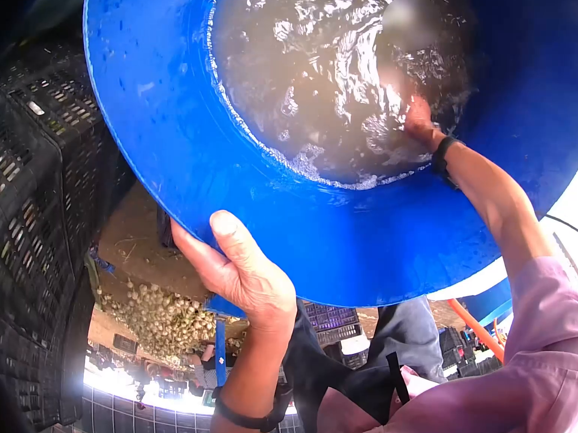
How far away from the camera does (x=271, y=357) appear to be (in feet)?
0.648

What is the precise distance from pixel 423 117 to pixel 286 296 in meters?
0.414

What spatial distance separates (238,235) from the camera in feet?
0.532

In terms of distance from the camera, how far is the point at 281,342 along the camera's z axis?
0.197m

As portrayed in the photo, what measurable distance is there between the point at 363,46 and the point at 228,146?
0.278 meters

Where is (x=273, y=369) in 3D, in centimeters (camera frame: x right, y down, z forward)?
(-2.1, 16.1, 20.4)

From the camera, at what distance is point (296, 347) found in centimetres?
55.0

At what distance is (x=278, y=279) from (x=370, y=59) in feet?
1.235

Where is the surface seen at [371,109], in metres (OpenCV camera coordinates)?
(0.144, -0.193, 0.364)

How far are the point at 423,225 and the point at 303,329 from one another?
45.9cm

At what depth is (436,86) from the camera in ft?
1.140

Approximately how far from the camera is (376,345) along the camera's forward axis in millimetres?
421

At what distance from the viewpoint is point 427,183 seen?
1.460 ft

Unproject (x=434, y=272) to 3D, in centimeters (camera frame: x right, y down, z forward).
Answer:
(24.2, 9.6, 32.5)

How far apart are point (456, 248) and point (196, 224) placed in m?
0.401

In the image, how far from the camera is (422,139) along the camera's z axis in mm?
362

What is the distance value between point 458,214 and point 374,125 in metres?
0.246

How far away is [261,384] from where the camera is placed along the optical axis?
200 mm
